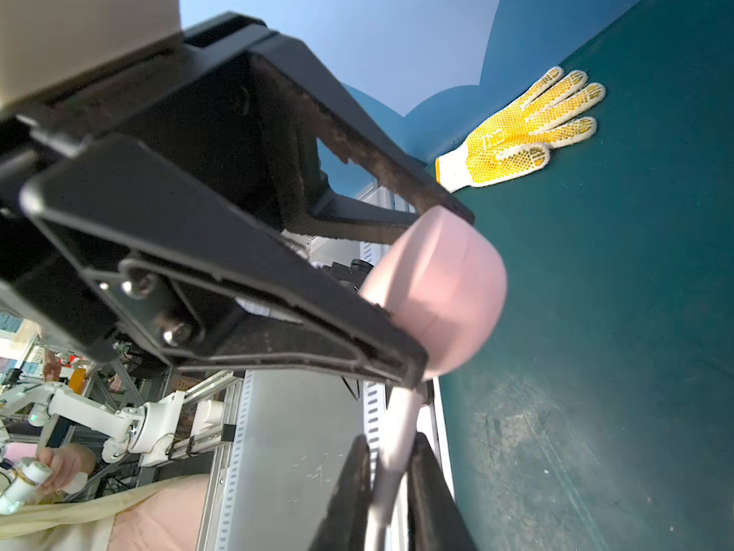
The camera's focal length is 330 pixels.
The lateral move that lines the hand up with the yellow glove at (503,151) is 15.6 centimeters to the right.
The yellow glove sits 45.7 centimeters from the camera.
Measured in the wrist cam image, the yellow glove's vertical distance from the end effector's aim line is 1.4 centimeters up.
